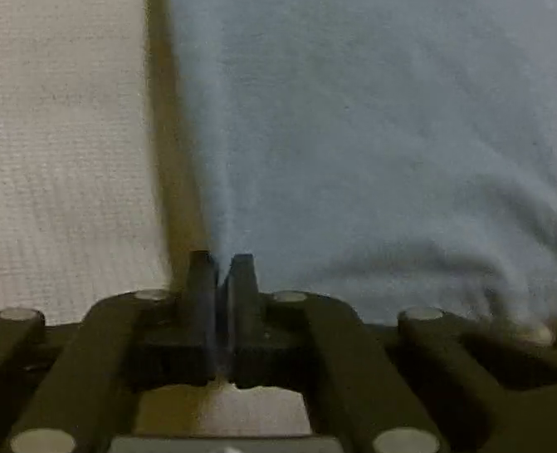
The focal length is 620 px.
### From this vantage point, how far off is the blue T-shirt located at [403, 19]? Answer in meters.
0.232 m

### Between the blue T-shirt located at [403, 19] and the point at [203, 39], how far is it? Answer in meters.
0.088 m

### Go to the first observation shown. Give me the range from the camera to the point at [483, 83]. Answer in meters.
0.250 m

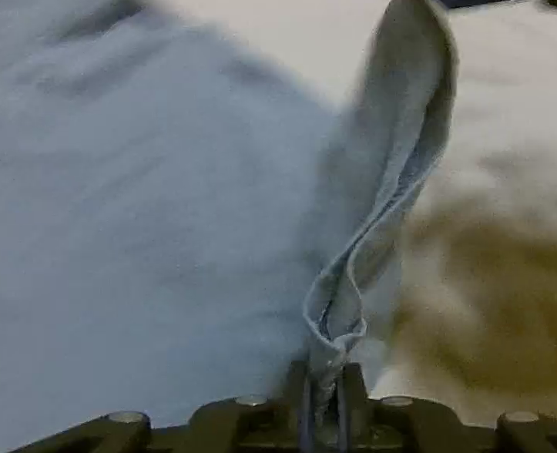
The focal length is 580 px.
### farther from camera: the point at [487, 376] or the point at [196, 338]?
the point at [487, 376]

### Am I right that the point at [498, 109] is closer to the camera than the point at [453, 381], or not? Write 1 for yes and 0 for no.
0

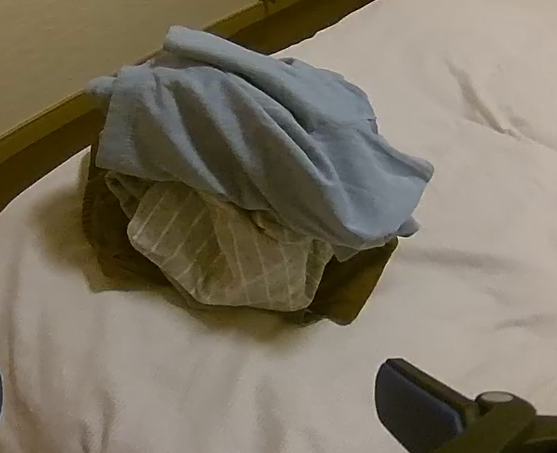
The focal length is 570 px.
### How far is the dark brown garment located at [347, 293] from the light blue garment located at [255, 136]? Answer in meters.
0.165 m

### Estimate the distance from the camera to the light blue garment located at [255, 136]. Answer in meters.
0.466 m

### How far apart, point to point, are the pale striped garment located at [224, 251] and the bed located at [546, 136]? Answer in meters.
0.507 m

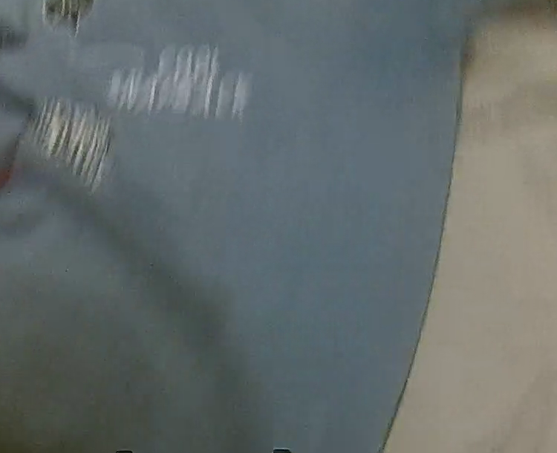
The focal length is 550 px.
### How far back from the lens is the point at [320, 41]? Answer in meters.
0.260 m

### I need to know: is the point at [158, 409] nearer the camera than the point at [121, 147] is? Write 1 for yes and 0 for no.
1

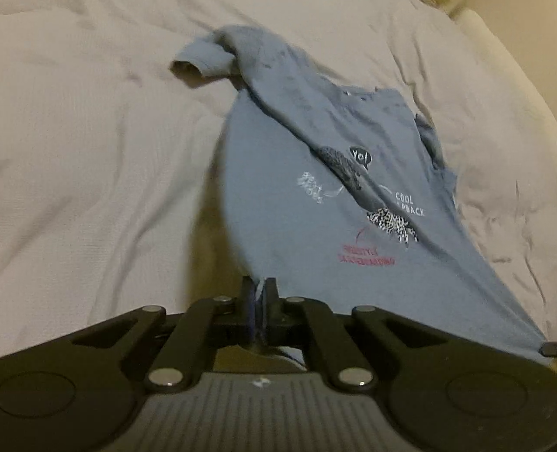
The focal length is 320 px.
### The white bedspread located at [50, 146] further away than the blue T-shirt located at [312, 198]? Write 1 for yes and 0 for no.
0

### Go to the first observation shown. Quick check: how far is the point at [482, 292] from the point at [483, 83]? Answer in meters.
0.088 m

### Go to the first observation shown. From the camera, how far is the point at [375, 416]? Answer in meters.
0.072 m

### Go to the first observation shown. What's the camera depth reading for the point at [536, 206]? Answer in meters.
0.254 m

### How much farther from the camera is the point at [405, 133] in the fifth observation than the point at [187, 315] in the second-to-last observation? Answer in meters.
0.334 m

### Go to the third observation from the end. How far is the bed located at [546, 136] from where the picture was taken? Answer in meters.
0.746 m

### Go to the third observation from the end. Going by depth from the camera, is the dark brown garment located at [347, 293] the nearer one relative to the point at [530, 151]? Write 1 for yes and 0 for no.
1

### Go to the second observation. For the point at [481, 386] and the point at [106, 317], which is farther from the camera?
the point at [481, 386]

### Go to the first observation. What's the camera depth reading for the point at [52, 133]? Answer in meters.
0.170 m

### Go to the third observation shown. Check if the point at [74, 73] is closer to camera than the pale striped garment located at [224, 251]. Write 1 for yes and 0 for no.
0

